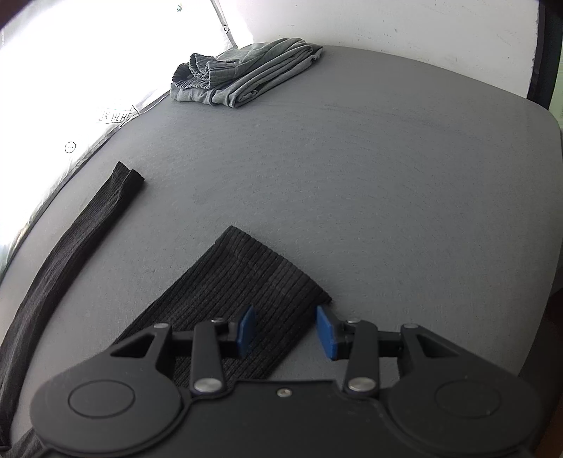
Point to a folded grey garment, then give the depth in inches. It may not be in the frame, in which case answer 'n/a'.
243,78, 14 inches
